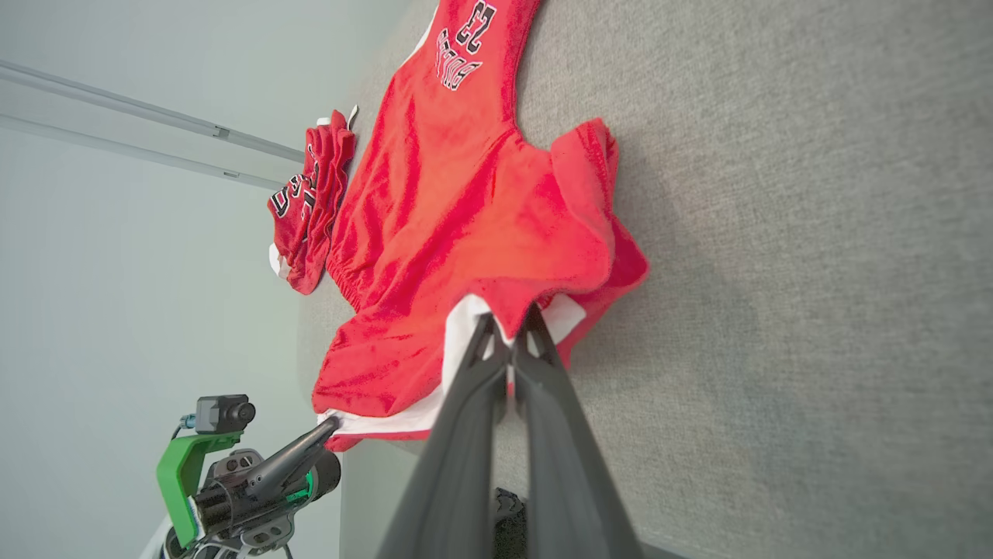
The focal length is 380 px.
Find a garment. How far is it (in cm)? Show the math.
Pixel: (301, 204)
Edge pixels: (284, 277), (326, 119)
Span in pixels = sqrt((326 - 284)**2 + (277 - 119)**2) = 163 px
Real span ~ 23.2 cm
Depth = focal length * real span / span in pixels = 380 * 23.2 / 163 = 54.1 cm
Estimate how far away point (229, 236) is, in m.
1.045
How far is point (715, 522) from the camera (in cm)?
15.0
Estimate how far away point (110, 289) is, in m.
0.875
